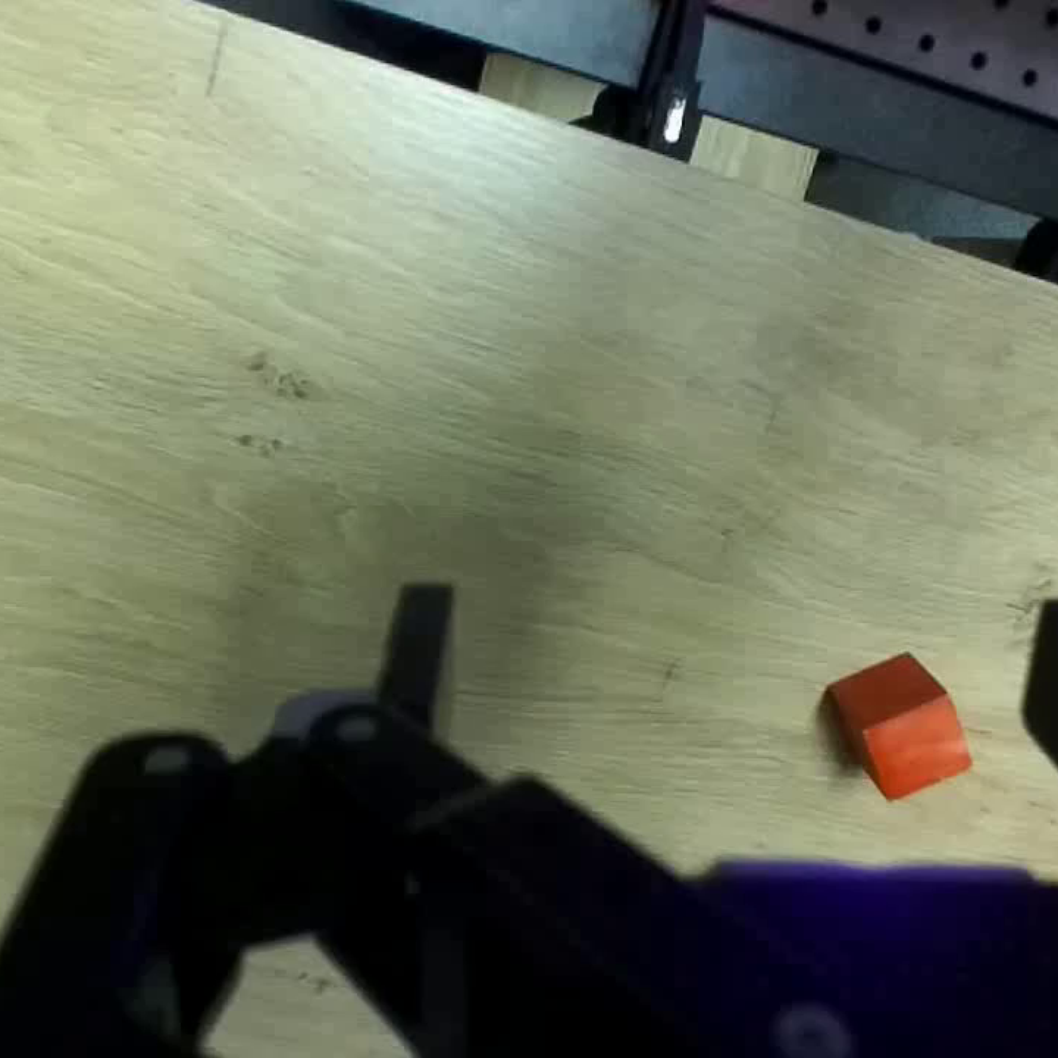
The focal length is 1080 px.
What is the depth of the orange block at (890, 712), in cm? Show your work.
Real span ≈ 5.7 cm
Opposite edges: (870, 665), (923, 790)
Apparent span = sqrt((923 - 870)^2 + (790 - 665)^2) = 136 px
Depth = focal length * real span / apparent span = 1080 * 5.7 / 136 = 45.3 cm
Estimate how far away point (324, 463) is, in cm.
42.6
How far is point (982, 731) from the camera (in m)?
0.500
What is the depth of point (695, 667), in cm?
47.2
